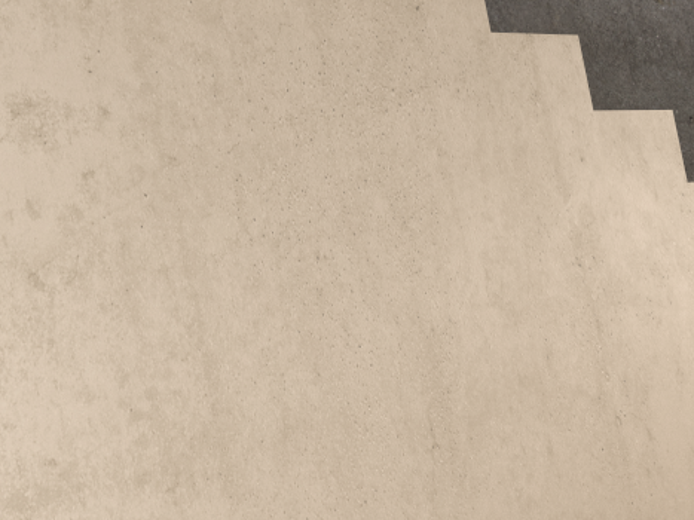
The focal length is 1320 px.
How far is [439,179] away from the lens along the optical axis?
9.10ft

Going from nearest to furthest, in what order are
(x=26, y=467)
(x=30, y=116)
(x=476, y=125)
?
(x=26, y=467) < (x=30, y=116) < (x=476, y=125)

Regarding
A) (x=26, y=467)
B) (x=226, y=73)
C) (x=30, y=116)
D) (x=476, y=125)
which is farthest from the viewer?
(x=476, y=125)

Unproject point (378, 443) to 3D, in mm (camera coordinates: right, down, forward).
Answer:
(60, 358, 2556)

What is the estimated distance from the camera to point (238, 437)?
242cm

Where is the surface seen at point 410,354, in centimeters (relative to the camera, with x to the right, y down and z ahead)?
(13, 19, 264)

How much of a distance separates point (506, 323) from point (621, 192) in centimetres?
48

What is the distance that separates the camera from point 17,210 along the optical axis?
7.64ft

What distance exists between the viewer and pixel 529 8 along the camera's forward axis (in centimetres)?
409

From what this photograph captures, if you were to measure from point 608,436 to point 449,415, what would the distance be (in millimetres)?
416

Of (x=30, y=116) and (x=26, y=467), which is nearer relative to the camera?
(x=26, y=467)

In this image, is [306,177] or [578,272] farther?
[578,272]

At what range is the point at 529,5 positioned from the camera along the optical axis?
4092 millimetres

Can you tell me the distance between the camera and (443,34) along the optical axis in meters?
2.87

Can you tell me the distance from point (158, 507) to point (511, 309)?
891mm

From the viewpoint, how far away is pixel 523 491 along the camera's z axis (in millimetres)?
2693

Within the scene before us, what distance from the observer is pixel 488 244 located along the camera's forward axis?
2.80 m

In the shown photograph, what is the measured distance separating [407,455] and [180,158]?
0.72 m

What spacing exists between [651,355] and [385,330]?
70 cm

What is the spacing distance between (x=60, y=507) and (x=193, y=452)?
0.26 metres

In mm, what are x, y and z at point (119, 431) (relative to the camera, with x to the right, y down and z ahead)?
(-395, 300, 2317)

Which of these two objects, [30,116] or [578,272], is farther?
[578,272]

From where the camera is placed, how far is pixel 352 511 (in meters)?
2.49
